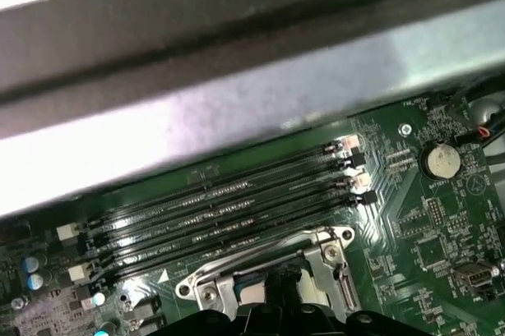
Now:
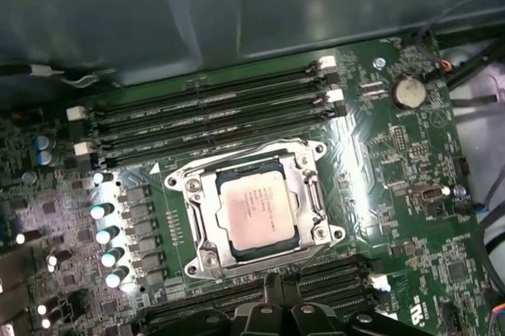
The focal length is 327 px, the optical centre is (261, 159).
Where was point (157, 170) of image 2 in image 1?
[166, 278]
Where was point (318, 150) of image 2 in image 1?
[346, 237]
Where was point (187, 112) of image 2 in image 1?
[195, 209]
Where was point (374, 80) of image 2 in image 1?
[401, 149]
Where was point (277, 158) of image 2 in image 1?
[301, 253]
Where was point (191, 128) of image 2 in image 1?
[200, 228]
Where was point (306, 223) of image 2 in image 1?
hidden
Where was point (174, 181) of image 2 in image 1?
[187, 289]
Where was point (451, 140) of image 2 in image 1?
[492, 208]
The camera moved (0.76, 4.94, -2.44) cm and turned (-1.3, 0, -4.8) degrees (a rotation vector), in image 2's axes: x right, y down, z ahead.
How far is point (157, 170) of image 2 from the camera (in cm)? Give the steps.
Same point in image 1: (166, 278)
Lens distortion: small
With the camera's turn undone = (166, 278) rotated by (1.3, 0, 4.8) degrees = (157, 261)
Shift in y = 261 - 170 = 91 px
Pixels from centre = 261 - 159 = 102 px
Depth = (focal length × move down - pixels from centre × move ahead) / shift = (327 × 4.94 - 102 × (-2.44)) / 91 = (1615.38 - (-248.88)) / 91 = 1864.26 / 91 = 20.5 cm
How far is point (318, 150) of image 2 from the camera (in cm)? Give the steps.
Same point in image 1: (346, 237)
Lens distortion: small
With the camera's turn undone = (346, 237) rotated by (1.3, 0, 4.8) degrees = (339, 236)
Shift in y = 236 - 150 = 86 px
Pixels from centre = 236 - 159 = 77 px
Depth = (focal length × move down - pixels from centre × move ahead) / shift = (327 × 4.94 - 77 × (-2.44)) / 86 = (1615.38 - (-187.88)) / 86 = 1803.26 / 86 = 21.0 cm
